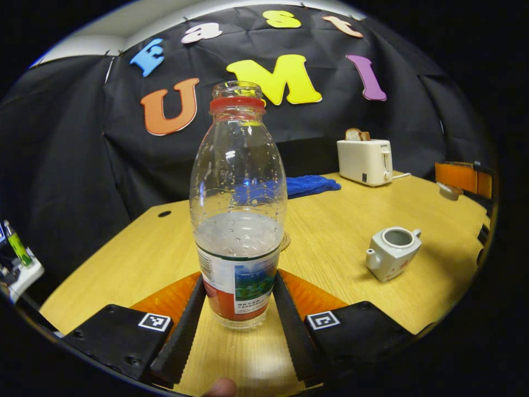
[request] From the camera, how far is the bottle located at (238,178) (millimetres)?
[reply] roughly 87 millimetres
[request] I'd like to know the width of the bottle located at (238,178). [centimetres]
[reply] roughly 5.6 centimetres
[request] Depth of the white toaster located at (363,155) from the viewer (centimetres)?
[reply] roughly 42.5 centimetres
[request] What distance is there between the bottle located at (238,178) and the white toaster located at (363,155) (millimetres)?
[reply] roughly 530 millimetres
